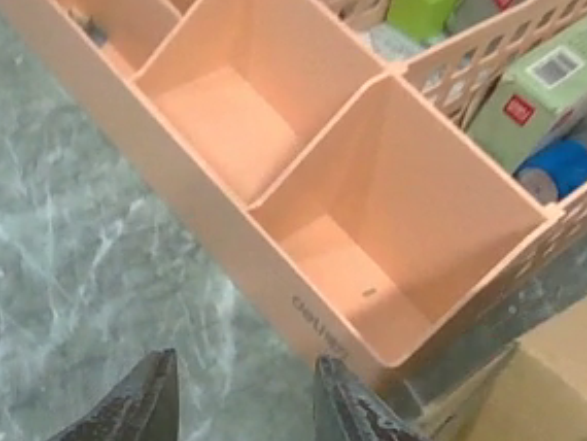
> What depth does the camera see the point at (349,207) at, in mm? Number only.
362
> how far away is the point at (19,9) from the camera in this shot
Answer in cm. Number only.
38.5
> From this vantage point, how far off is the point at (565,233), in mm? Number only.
344
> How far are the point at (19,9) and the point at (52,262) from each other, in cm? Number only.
13.5
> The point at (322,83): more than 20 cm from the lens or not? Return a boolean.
true
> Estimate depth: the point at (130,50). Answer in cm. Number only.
38.2
